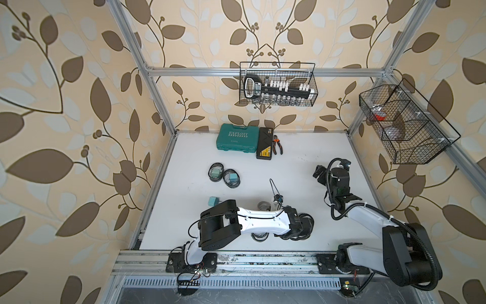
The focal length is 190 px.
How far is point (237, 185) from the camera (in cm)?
97.0
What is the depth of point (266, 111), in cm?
114.1
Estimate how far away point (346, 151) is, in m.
1.133
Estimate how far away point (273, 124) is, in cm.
122.6
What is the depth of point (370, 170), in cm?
108.3
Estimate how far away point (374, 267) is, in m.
0.534
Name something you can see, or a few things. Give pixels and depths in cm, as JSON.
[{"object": "orange black pliers", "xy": [276, 141], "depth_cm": 116.9}, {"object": "black socket set holder", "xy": [254, 86], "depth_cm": 85.6}, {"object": "red item in basket", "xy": [380, 116], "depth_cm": 82.2}, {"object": "green plastic tool case", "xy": [230, 137], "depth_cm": 114.2}, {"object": "aluminium front rail", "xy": [227, 261], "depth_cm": 76.6}]
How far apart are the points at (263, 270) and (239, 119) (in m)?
0.818
